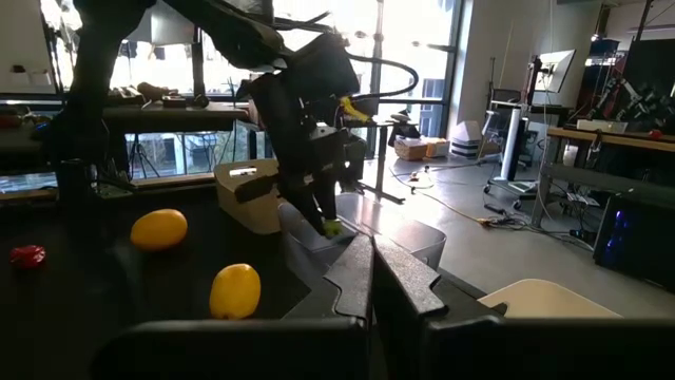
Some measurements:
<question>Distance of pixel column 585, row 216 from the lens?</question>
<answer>Around 283 cm.</answer>
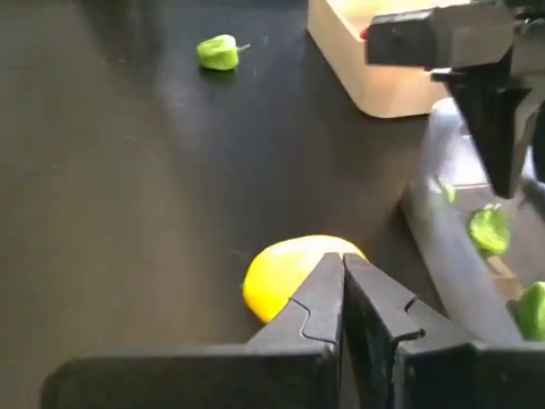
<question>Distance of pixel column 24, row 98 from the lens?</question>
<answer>Around 31 cm.</answer>
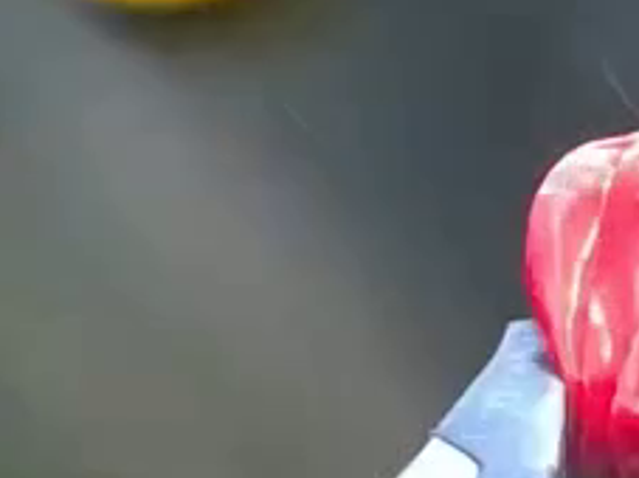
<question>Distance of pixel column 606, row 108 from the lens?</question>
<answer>Around 20 cm.</answer>
